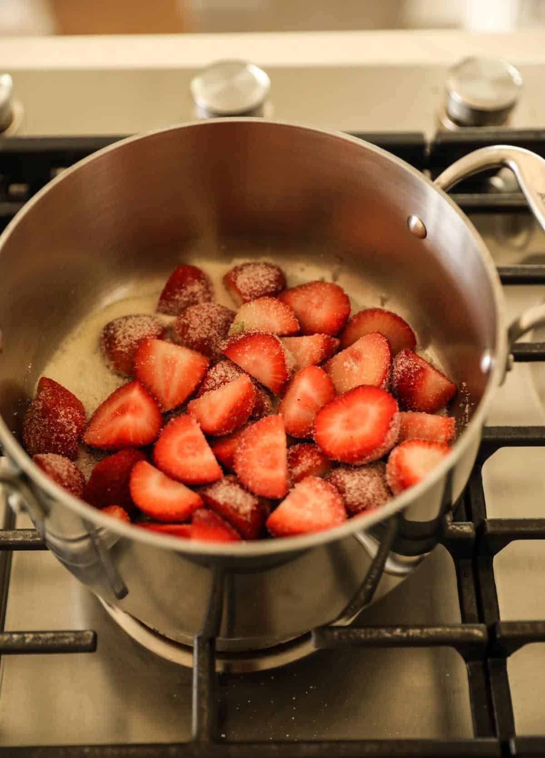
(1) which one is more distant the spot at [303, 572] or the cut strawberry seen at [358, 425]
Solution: the cut strawberry seen at [358, 425]
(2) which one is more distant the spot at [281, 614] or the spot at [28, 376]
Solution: the spot at [28, 376]
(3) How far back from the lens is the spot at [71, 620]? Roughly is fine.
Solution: ~511 millimeters
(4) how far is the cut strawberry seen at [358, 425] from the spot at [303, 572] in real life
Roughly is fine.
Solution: ~93 millimeters
